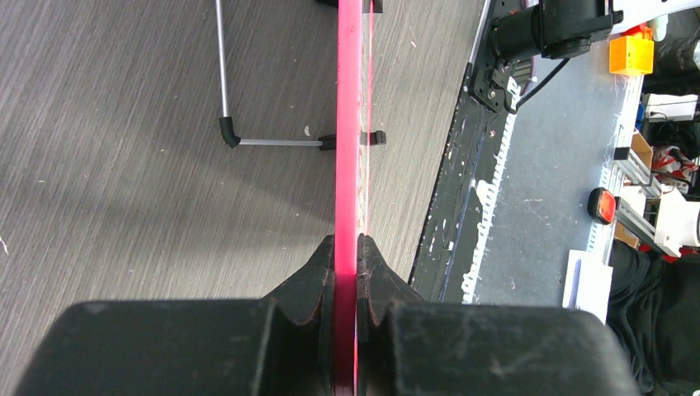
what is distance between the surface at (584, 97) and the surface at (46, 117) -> 81.3 cm
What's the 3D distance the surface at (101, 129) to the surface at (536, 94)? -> 60.4 cm
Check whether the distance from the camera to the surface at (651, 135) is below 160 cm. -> nope
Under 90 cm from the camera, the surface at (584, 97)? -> yep
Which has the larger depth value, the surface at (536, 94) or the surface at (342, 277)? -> the surface at (536, 94)
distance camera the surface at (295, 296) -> 8.2 cm
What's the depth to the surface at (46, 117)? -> 24.0 cm
